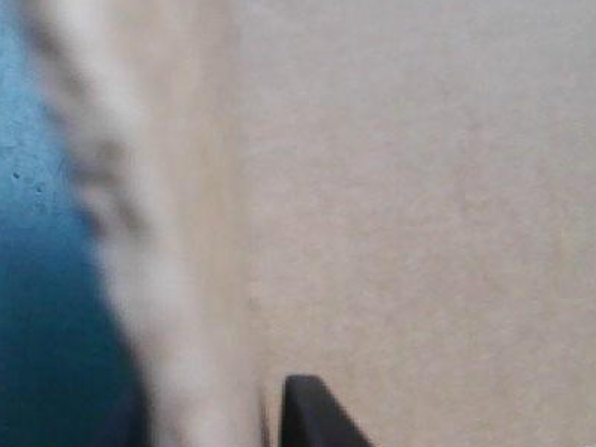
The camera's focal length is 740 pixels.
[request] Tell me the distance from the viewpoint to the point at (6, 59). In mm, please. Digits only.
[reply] 284
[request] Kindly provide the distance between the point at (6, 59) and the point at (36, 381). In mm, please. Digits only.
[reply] 126
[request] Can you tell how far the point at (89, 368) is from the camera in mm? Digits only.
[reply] 275
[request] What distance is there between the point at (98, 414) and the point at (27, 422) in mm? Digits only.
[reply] 26
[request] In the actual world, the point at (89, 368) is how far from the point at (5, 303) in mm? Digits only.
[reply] 40
